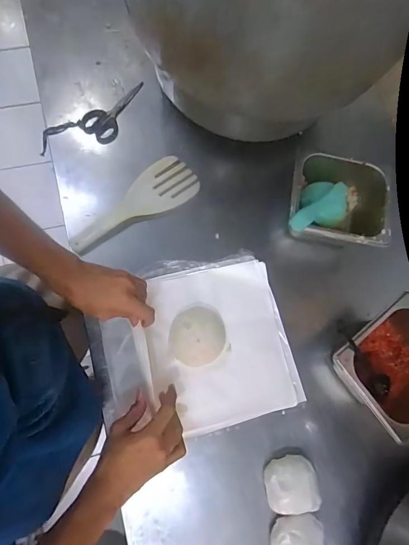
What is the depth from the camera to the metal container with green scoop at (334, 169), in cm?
63.5
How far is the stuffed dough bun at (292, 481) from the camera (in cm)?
54.2
